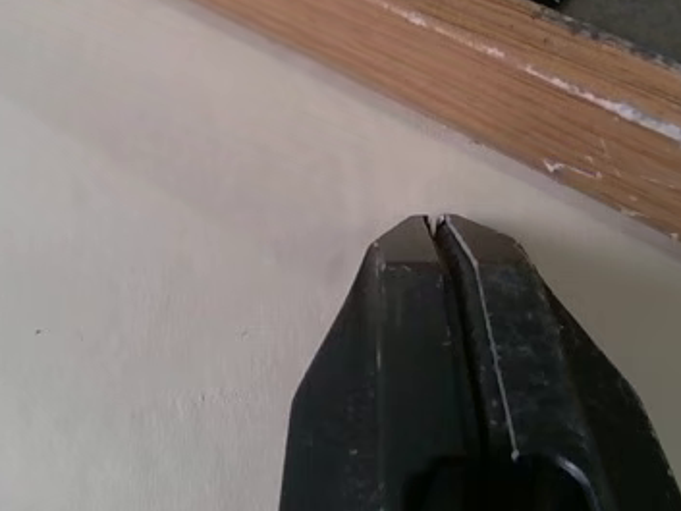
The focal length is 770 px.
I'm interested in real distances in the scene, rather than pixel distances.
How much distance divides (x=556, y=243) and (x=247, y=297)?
0.04 m

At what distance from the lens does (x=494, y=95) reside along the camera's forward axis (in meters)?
0.10

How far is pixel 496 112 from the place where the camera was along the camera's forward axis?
101mm

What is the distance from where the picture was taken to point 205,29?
0.12m

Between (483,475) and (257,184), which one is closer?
(483,475)

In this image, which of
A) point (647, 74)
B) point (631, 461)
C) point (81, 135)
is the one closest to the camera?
point (631, 461)

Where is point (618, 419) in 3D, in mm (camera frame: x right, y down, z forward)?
(23, 14, 64)

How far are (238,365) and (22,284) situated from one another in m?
0.04

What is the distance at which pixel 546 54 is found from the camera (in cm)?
9.2

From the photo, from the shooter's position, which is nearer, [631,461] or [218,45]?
[631,461]

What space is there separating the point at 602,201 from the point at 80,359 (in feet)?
0.25

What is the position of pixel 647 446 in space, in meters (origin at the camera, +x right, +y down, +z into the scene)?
(0.025, 0.016, 0.062)

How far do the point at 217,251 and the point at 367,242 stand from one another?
22 millimetres

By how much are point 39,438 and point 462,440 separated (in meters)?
0.07

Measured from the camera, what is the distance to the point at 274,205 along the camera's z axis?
11.4cm

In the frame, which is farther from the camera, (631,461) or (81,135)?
(81,135)

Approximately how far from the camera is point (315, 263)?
110 millimetres

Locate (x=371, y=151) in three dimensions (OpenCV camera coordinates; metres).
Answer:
(0.005, -0.016, 0.113)

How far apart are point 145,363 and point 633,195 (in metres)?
0.07

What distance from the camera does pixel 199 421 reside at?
0.343ft

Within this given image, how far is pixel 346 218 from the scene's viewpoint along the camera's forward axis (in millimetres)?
111

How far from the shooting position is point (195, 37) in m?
0.12

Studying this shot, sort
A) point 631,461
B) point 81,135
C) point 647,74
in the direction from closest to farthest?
point 631,461 → point 647,74 → point 81,135
